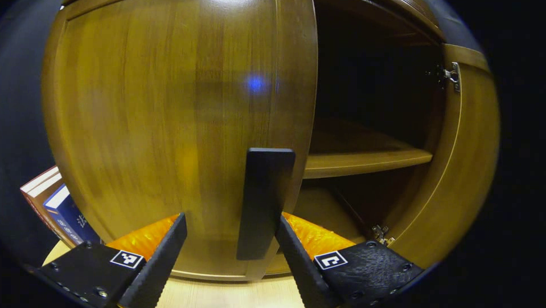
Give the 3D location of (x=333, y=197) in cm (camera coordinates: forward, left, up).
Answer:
(57.1, -20.6, -16.3)

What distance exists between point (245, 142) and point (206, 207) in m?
0.083

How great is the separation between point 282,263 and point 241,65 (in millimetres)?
397

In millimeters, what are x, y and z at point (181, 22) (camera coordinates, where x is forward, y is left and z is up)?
(81, 57, 101)

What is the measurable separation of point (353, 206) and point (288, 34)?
1.669ft

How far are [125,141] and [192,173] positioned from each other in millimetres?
66

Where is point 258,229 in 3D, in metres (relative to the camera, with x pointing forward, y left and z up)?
(0.150, 0.010, -0.077)

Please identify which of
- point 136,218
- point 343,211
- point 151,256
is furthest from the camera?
point 343,211

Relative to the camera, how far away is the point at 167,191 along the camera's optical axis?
144 millimetres

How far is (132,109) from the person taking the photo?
10.3cm

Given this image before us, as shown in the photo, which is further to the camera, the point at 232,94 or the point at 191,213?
the point at 191,213

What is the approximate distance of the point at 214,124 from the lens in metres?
0.122

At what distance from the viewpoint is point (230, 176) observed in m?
0.145

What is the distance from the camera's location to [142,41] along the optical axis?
0.262 feet

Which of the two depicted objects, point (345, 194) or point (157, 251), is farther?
point (345, 194)

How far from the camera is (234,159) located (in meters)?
0.138

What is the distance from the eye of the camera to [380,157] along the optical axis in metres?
0.207

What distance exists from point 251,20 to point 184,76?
0.065m

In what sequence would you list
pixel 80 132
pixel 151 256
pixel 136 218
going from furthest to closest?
pixel 136 218, pixel 80 132, pixel 151 256

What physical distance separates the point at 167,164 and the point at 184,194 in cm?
3.7

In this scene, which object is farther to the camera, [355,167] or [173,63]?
[355,167]

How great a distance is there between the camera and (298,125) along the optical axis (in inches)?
5.22

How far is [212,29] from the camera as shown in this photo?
0.089 m
